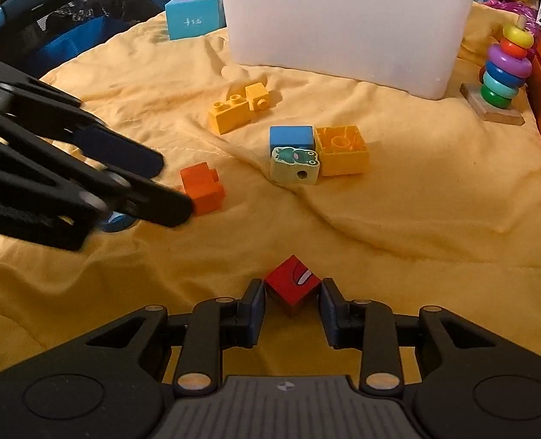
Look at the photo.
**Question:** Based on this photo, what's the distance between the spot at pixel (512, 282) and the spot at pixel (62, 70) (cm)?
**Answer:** Approximately 54.1 centimeters.

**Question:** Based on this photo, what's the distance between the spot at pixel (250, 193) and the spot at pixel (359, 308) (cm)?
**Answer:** Approximately 11.8 centimeters.

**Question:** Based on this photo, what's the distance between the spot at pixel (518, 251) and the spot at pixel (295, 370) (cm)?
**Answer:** Approximately 14.6 centimeters.

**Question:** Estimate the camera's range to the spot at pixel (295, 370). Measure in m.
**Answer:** About 0.131 meters from the camera.

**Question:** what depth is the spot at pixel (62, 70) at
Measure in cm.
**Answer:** 35.1 centimeters.

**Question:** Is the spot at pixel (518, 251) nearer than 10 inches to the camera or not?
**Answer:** Yes.

